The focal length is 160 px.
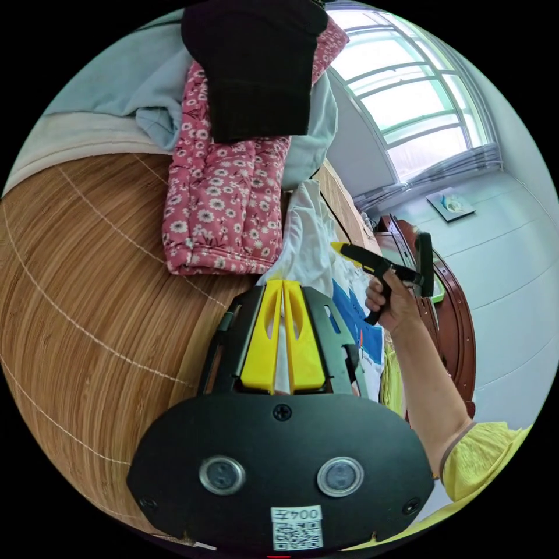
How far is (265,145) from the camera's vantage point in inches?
6.84

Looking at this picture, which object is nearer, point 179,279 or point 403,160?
point 179,279

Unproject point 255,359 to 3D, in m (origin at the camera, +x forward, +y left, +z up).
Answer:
(0.069, 0.012, -0.033)

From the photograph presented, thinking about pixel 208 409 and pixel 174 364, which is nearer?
pixel 208 409

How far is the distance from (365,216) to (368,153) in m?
0.97

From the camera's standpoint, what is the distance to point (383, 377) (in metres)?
0.57

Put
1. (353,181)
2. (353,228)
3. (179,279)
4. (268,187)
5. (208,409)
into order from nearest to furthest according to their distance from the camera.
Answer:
(208,409)
(179,279)
(268,187)
(353,228)
(353,181)

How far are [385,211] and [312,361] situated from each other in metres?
2.81

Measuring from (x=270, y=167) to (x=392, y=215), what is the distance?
2.39m

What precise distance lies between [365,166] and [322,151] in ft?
7.25

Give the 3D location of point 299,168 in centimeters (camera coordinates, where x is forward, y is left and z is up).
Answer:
(30.4, -3.5, 25.1)

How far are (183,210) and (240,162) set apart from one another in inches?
3.31

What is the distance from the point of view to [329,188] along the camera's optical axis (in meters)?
0.78

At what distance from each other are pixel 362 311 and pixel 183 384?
566mm

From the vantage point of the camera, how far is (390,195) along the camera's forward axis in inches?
75.31

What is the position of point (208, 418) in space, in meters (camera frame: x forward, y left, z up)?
(0.041, 0.025, -0.045)

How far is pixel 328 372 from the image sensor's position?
0.206 ft

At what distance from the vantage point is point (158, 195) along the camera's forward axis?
12.7 cm

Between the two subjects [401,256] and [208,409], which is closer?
[208,409]

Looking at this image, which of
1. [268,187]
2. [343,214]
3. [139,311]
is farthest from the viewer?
[343,214]

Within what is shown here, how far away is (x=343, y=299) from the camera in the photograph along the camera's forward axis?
1.366 ft

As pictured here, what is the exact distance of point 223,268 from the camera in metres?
0.14

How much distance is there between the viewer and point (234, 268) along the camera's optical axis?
0.15m
